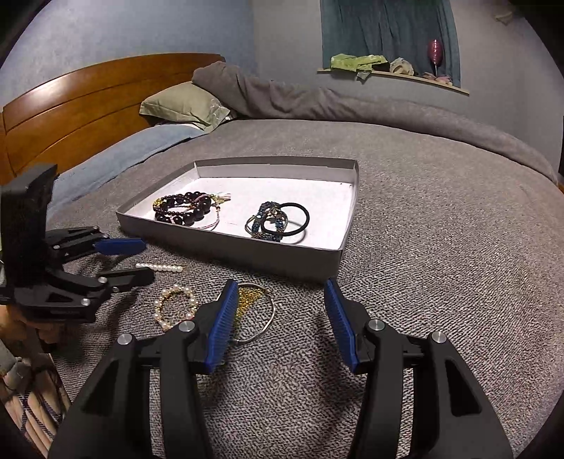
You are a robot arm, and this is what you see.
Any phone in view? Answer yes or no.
no
From this vantage point, how far off is the spot at (189, 83) (centimetres)? No need to be exact. Leave out the unit.
91
Is the blanket at (441, 247) less than 8.4 centimeters from the camera? Answer yes or no. It may not be in the frame, in which case answer NOT_FOUND.
no
What's the distance from my viewpoint to the spot at (286, 83) (centimetres)? No need to be exact. Leave out the unit.
85
